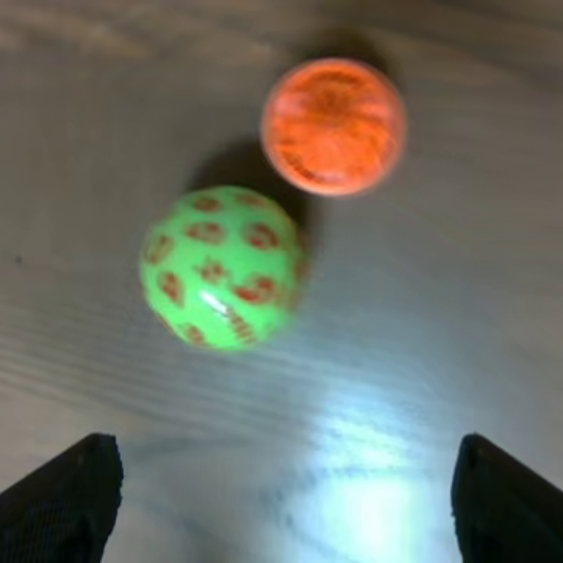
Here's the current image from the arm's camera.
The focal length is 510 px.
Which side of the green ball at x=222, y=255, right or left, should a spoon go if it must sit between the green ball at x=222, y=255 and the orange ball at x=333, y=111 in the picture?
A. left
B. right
B.
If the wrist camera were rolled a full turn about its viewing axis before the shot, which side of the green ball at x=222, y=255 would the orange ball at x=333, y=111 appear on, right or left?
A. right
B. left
A.
